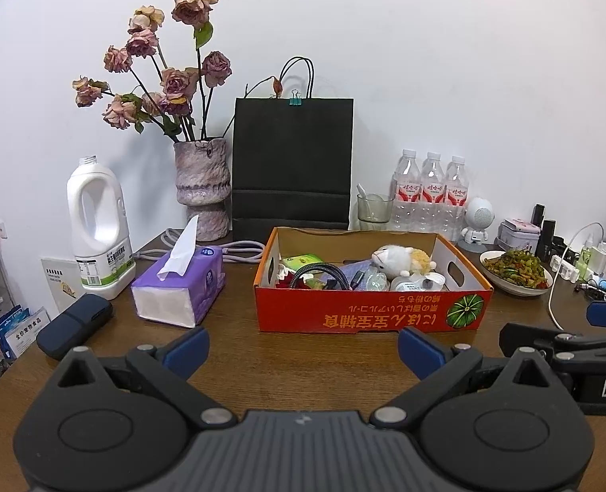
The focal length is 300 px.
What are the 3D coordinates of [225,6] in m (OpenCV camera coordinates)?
(-0.196, -0.617, 0.559)

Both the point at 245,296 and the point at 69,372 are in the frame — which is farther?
the point at 245,296

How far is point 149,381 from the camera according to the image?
6.8 centimetres

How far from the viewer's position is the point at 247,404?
27.5cm

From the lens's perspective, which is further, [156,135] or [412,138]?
[156,135]

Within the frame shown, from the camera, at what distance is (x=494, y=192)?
0.680 metres

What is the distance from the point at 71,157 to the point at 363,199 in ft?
3.107

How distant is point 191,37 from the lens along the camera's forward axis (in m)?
0.597

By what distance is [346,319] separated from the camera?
0.374 metres

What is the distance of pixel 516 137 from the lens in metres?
0.611

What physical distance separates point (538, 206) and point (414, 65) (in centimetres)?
52.2

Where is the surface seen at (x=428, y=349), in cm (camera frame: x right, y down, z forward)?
(5.0, 4.1, 10.6)

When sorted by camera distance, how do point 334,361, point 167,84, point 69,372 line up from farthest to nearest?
point 167,84, point 334,361, point 69,372

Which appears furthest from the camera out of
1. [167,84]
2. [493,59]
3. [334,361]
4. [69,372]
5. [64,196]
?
[64,196]

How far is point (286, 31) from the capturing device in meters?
0.584

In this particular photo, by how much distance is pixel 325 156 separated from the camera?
1.942ft

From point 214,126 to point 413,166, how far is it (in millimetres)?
498

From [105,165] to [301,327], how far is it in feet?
2.631

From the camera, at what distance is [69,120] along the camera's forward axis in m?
0.703

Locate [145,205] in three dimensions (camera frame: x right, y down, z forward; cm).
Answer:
(-46.7, -12.3, 79.0)

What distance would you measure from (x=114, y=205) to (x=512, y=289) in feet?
2.382

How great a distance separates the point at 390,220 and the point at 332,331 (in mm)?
392

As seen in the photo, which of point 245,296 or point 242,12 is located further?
point 242,12
